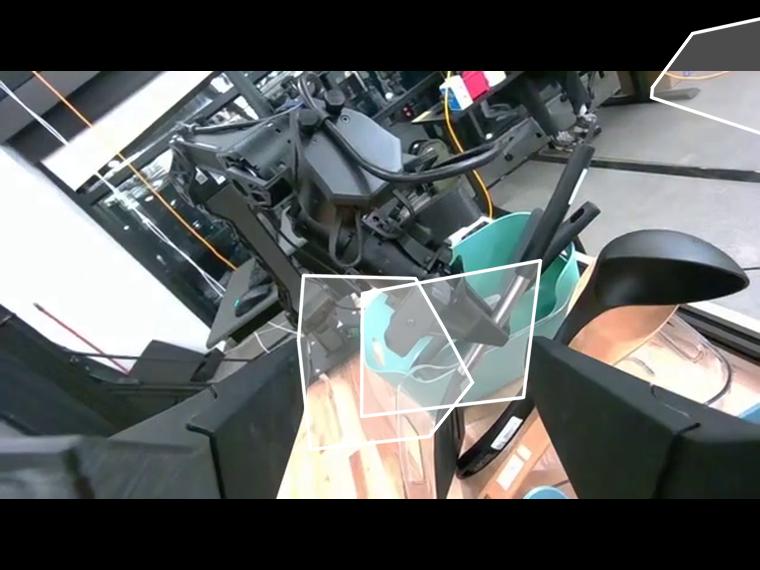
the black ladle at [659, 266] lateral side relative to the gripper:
right
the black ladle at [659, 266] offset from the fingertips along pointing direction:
5.8 in
